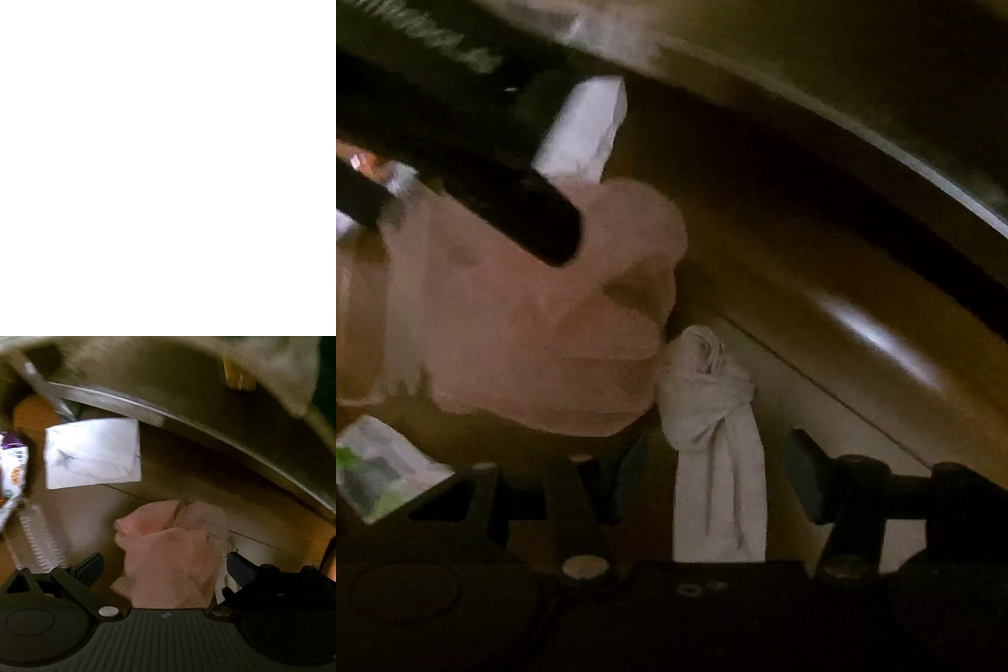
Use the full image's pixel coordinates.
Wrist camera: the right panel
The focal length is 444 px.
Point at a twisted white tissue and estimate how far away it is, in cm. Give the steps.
Position in the image: (716, 443)
Edges: (673, 448), (761, 440)
Size in the image = √((761 − 673)² + (448 − 440)²) = 88 px
Actual size ≈ 4.3 cm
Depth = focal length × actual size ÷ size in the image = 444 × 4.3 ÷ 88 = 21.7 cm
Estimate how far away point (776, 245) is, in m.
0.239
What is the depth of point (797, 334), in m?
0.229
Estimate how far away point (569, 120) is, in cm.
25.9
